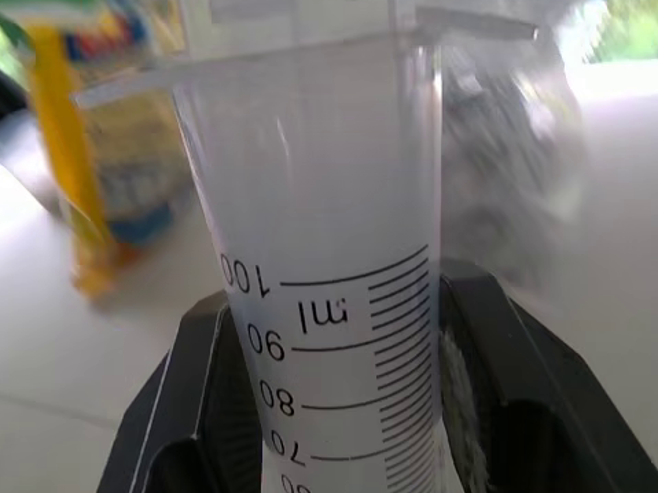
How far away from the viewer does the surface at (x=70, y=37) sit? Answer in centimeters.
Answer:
35.8 centimeters.
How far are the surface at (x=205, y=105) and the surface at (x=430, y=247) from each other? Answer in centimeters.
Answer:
3.5 centimeters.
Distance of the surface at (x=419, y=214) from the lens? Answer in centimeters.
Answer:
7.2 centimeters.
